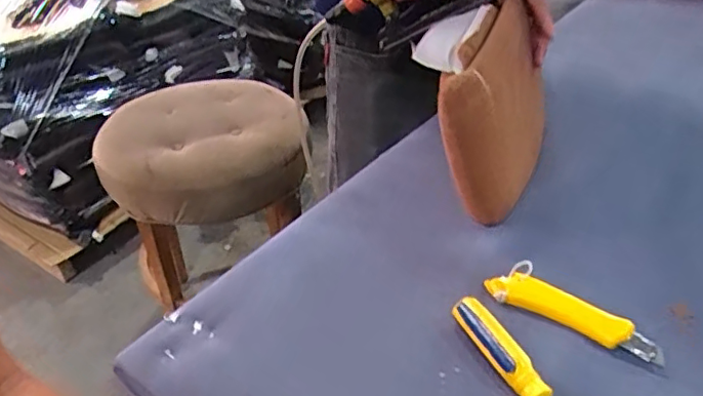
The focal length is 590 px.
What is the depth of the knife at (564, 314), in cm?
55.3
